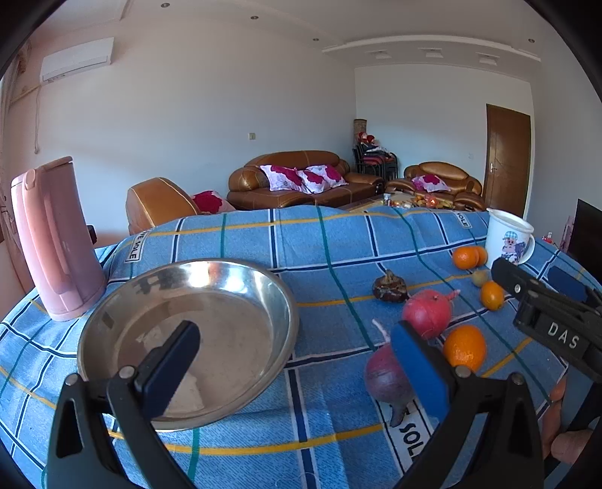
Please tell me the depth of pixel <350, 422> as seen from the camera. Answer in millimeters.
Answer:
Pixel <350, 422> sits about 131 millimeters away.
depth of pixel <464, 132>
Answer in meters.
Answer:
It's about 2.675 meters away.
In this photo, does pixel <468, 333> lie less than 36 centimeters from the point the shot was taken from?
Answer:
yes
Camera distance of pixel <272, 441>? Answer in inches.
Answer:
That's 4.8 inches.
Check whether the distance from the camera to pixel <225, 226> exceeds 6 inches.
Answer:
yes
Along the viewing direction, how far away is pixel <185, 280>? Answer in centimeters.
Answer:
Close to 28.4 centimeters.
